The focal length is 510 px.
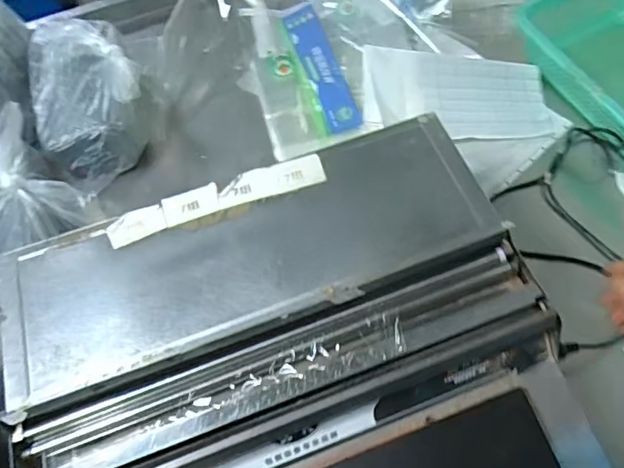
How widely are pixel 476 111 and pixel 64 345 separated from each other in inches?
25.21

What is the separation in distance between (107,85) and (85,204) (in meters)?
0.179

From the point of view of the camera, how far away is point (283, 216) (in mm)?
540

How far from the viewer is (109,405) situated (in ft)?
1.562

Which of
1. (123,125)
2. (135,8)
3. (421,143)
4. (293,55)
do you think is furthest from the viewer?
(135,8)

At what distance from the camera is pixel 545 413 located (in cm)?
46.3

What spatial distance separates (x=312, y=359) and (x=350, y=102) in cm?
47.7

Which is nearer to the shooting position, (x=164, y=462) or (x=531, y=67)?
(x=164, y=462)

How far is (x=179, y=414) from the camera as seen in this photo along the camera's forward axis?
0.457 meters

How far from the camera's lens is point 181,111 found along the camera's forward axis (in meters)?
0.868

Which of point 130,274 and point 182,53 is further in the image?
point 182,53

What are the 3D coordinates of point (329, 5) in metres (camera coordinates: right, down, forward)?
(0.034, -0.392, 0.906)

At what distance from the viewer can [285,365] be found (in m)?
0.460

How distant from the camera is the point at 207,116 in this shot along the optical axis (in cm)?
85.6

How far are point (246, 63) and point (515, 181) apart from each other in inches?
19.25

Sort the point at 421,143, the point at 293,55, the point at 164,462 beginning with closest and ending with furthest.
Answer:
the point at 164,462, the point at 421,143, the point at 293,55

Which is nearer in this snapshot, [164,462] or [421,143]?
[164,462]

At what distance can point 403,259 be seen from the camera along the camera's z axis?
0.497 meters

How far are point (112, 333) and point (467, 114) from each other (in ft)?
1.926

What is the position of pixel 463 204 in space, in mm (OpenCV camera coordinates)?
(157, -30, 515)

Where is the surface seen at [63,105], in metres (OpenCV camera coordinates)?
(-0.352, -0.182, 0.792)

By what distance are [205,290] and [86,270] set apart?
0.131 m

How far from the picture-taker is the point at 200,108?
2.842 feet
